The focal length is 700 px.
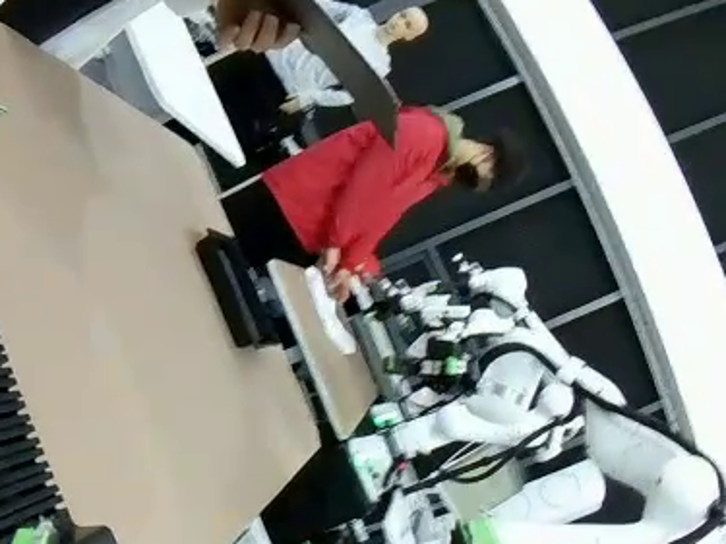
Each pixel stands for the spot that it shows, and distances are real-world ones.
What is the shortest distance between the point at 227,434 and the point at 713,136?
4.952m

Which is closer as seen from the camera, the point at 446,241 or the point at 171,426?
the point at 171,426

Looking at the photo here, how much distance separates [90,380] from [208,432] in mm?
223

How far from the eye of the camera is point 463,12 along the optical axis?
491.1 cm

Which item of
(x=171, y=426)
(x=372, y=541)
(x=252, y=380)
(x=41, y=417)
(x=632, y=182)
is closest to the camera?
(x=41, y=417)

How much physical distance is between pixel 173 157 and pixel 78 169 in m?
0.387

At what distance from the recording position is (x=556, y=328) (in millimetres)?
4810

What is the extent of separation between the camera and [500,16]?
15.822ft

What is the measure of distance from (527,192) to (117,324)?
4.486 metres

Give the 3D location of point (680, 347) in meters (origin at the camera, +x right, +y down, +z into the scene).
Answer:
(2.233, 0.474, 4.563)

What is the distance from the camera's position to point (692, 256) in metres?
4.582

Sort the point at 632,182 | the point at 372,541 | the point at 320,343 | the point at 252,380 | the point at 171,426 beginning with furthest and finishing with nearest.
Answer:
1. the point at 632,182
2. the point at 320,343
3. the point at 372,541
4. the point at 252,380
5. the point at 171,426

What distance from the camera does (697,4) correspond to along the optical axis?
15.521 feet

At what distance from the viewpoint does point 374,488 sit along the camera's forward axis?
7.029ft

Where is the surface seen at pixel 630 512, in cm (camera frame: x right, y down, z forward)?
(197.1, 165.9, 461.6)

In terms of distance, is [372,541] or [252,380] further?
[372,541]

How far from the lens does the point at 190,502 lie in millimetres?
607

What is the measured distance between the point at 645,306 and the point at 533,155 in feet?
4.269

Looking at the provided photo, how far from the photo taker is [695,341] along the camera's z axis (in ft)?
14.948

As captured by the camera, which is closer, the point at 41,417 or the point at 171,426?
the point at 41,417

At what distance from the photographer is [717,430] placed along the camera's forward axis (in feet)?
14.810

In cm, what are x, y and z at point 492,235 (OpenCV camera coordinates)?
(91.0, -26.4, 486.5)

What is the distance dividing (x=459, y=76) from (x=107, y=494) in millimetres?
4794
